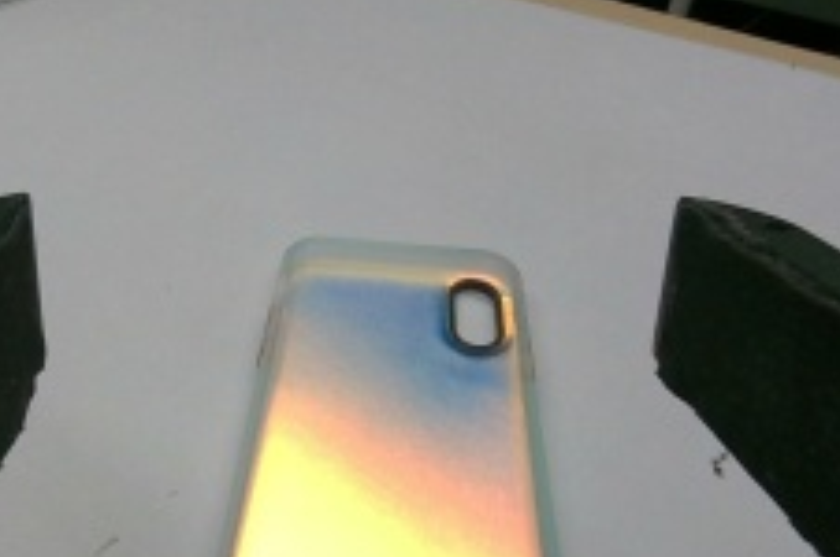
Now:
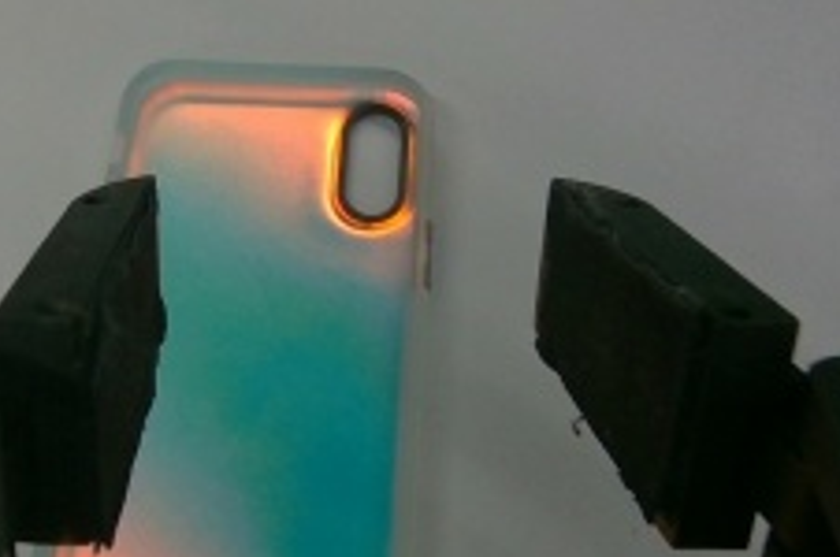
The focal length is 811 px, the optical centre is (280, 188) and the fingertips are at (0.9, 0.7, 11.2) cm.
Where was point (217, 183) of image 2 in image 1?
[350, 322]
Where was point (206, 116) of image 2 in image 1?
[340, 278]
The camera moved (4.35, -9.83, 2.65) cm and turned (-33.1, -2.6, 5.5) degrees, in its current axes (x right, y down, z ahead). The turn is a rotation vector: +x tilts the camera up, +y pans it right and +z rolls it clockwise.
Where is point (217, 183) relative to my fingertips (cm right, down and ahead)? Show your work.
Match in image 1: (350, 322)
Lens distortion: small
Without the rotation = (350, 322) rotated by (33.1, 2.6, -5.5) degrees = (385, -179)
Parallax in y = -179 - 183 = -362 px
Pixels from centre = -179 - 188 = -367 px
Depth = (focal length · move down - pixels from centre · move ahead) / parallax = (811 · (-9.83) - (-367) · 2.65) / (-362) = (-7972.13 - (-972.55)) / (-362) = -6999.58 / (-362) = 19.3 cm
Right of the camera = (x - centre x) · depth / focal length = (217 - 280) · 19.3 / 811 = -1.5 cm
Down from the camera = (y - centre y) · depth / focal length = (183 - 188) · 19.3 / 811 = -0.1 cm
Offset = (right, down, depth) - fingertips = (-1.5, -0.1, 19.3) - (0.9, 0.7, 11.2) = (-2.4, -0.8, 8.1) cm
Would the fingertips close on that exact spot? no
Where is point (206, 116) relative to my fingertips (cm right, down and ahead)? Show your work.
Match in image 1: (340, 278)
Lens distortion: small
Without the rotation = (340, 278) rotated by (33.1, 2.6, -5.5) degrees = (372, -231)
Parallax in y = -231 - 116 = -347 px
Pixels from centre = -231 - 188 = -419 px
Depth = (focal length · move down - pixels from centre · move ahead) / parallax = (811 · (-9.83) - (-419) · 2.65) / (-347) = (-7972.13 - (-1110.35)) / (-347) = -6861.78 / (-347) = 19.8 cm
Right of the camera = (x - centre x) · depth / focal length = (206 - 280) · 19.8 / 811 = -1.8 cm
Down from the camera = (y - centre y) · depth / focal length = (116 - 188) · 19.8 / 811 = -1.8 cm
Offset = (right, down, depth) - fingertips = (-1.8, -1.8, 19.8) - (0.9, 0.7, 11.2) = (-2.7, -2.5, 8.6) cm
Would the fingertips close on that exact spot? no
